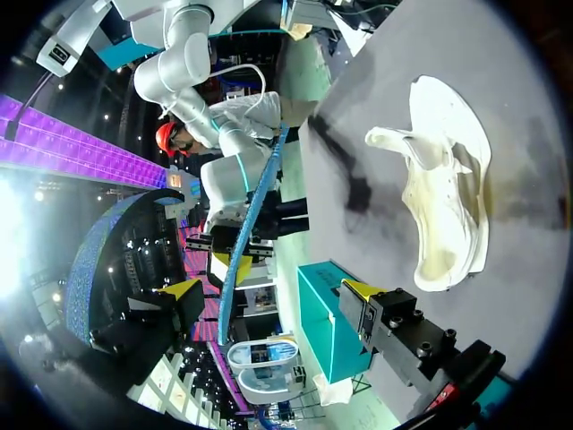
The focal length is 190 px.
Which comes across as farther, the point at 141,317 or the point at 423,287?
the point at 423,287

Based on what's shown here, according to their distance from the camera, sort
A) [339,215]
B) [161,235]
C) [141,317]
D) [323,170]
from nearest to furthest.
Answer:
[141,317] → [339,215] → [323,170] → [161,235]

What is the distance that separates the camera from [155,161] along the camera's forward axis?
528.1 centimetres

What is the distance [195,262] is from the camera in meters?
6.34

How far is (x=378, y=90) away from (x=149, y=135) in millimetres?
6803

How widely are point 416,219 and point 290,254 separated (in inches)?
194.36

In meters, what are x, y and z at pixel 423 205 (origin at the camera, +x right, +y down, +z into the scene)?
(0.183, -0.011, 0.191)

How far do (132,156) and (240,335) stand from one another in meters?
7.15

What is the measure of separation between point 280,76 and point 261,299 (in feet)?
24.16

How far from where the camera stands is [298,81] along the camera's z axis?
276.2 cm

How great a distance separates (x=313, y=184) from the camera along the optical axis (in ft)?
2.72

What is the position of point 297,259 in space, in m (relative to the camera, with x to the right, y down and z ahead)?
(0.409, 1.057, 4.388)

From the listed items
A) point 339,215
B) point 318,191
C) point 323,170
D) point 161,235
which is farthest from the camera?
point 161,235

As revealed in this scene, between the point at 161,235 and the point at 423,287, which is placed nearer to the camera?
the point at 423,287

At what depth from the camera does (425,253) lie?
18.4cm

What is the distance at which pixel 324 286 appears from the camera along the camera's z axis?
0.53 meters

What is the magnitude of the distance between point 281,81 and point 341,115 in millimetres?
4470

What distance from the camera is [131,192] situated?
4411mm

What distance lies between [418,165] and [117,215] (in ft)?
17.92

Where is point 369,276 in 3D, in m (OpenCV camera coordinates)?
(0.244, 0.170, 0.461)

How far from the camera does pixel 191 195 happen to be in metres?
6.42

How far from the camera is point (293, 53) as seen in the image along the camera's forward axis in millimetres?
2680

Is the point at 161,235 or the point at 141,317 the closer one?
the point at 141,317
